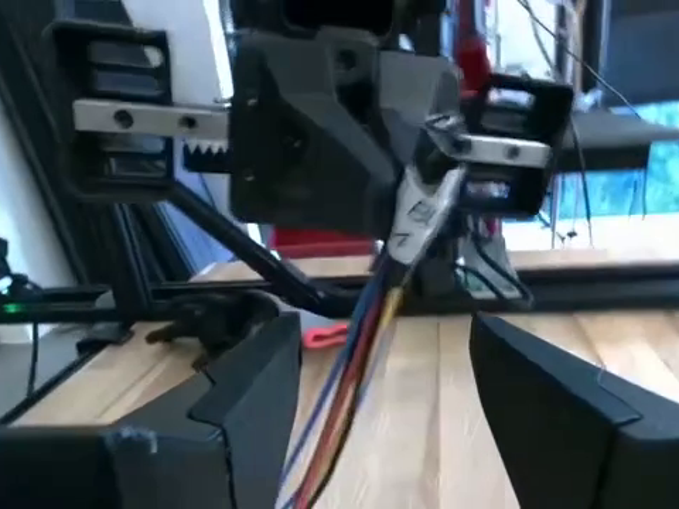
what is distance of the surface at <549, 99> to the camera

The surface at <549, 99> sits about 6.9 inches away.

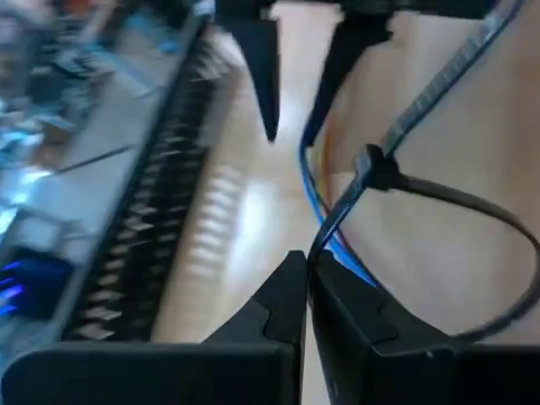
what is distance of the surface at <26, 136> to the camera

The surface at <26, 136> sits about 118.7 inches away.

